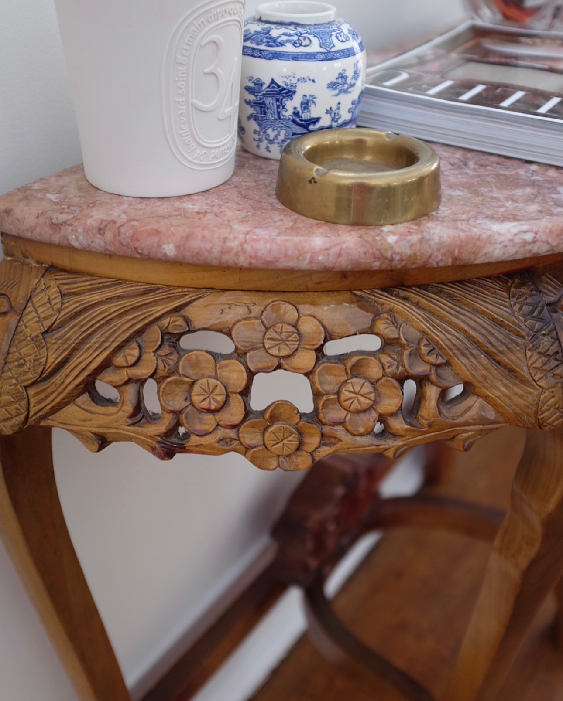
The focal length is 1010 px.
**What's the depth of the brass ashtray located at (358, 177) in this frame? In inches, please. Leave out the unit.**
24.1

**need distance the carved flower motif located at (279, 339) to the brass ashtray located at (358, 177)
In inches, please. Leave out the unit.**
4.3

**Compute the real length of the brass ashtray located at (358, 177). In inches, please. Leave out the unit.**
3.9

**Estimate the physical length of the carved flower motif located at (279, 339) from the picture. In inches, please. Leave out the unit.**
2.2

